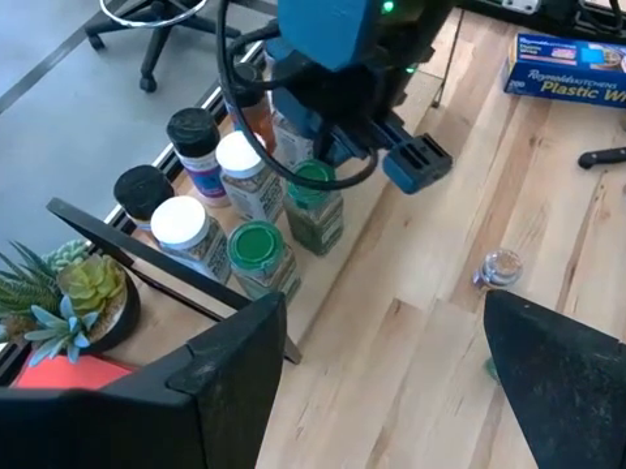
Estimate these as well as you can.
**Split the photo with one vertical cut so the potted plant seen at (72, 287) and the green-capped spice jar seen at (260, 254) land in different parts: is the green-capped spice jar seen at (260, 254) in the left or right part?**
right

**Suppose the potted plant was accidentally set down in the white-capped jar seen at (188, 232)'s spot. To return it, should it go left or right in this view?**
left

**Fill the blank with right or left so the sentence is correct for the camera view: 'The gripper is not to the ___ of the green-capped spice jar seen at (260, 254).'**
left

